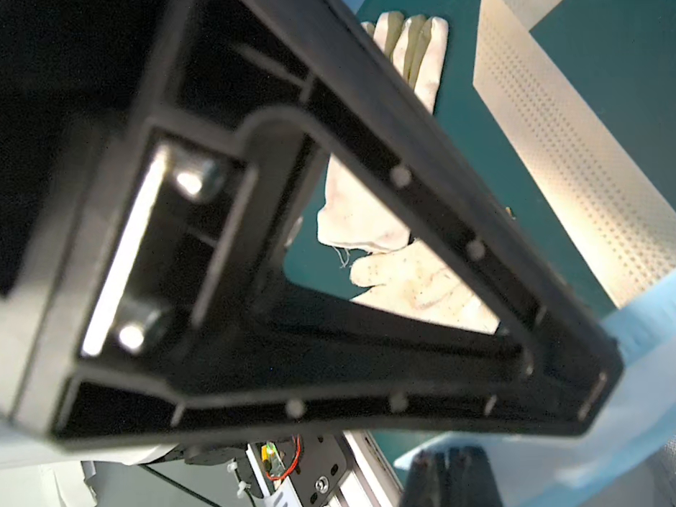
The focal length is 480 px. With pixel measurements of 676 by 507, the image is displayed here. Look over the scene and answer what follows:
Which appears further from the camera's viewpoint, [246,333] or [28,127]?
[246,333]

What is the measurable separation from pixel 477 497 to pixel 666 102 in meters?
0.36

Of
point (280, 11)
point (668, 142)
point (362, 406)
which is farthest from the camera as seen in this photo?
point (668, 142)

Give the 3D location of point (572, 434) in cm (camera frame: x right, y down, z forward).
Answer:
(3.9, 2.8, 7.6)

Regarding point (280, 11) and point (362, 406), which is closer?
point (280, 11)

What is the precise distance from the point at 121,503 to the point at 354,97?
0.73 meters

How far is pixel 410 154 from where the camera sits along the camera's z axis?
6.2 centimetres

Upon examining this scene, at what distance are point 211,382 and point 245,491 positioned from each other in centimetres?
50.9

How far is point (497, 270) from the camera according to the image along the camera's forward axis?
7.0cm

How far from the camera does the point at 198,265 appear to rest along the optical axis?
0.241 ft

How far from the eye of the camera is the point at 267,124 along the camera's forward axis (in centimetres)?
6.3

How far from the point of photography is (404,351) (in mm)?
82

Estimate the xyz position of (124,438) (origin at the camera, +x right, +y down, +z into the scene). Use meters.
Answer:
(-0.028, 0.023, 0.074)

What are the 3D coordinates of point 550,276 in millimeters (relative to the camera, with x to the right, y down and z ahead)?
(32, 3, 69)

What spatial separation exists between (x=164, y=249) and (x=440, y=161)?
0.123ft

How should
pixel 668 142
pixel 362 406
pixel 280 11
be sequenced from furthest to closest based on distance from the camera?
1. pixel 668 142
2. pixel 362 406
3. pixel 280 11

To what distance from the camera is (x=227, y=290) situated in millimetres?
77

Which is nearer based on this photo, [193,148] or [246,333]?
[193,148]

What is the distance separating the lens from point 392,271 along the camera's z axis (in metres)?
0.47

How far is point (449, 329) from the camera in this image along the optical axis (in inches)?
3.47

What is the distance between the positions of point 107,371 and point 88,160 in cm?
2.5

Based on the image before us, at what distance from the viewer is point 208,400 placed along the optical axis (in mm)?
74
